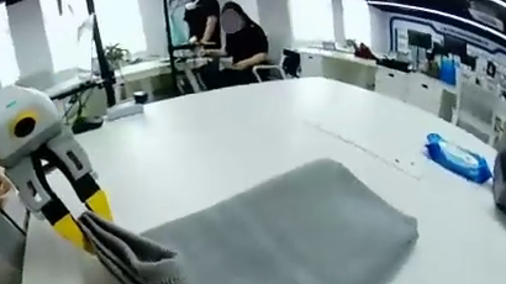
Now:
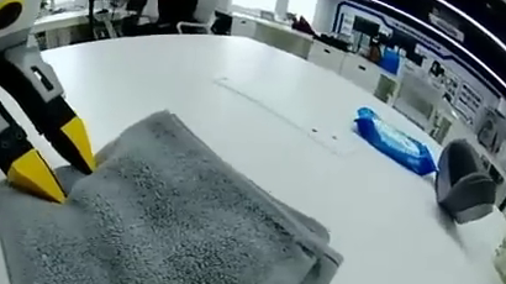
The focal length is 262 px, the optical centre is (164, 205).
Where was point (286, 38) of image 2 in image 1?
[351, 68]
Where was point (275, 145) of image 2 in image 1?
[372, 175]
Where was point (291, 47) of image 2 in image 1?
[357, 77]
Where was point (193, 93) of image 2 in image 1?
[304, 139]
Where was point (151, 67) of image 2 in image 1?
[261, 117]
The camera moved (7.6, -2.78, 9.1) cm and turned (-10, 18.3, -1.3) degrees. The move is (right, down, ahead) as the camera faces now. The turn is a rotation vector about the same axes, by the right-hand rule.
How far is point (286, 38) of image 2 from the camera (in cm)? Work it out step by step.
Match in image 1: (351, 68)
Lens distortion: too large to triangulate
Estimated depth ≈ 239.4 cm
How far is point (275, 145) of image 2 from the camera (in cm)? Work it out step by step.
Match in image 1: (372, 175)
Lens distortion: too large to triangulate
Estimated depth ≈ 27.5 cm
